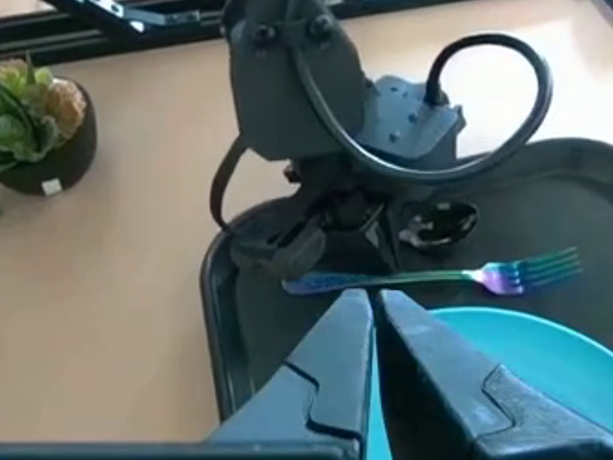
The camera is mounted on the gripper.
Need the camera-distance difference: point (292, 26) minus point (296, 397).
=> Measured from the camera, point (292, 26) sits behind point (296, 397) by 18.4 centimeters.
What's the straight distance from point (46, 303) over to point (524, 296)?
=> The distance of point (46, 303) from point (524, 296) is about 34.7 centimeters.
How long would a straight line from point (183, 97) to point (424, 269) be?
=> The estimated distance from point (424, 269) to point (183, 97) is 28.4 centimeters.
Range to point (424, 269)?
=> From the viewpoint of this photo, point (424, 269) is 43.6 centimeters away.
Are the camera and point (46, 303) less than 30 centimeters apart?
=> No.
Does the gap between the lens and point (183, 97) exceed 70 centimeters?
=> No.
How far does point (571, 192) lie from the point of view of this shot?
=> The image puts point (571, 192) at a depth of 46.8 centimeters.
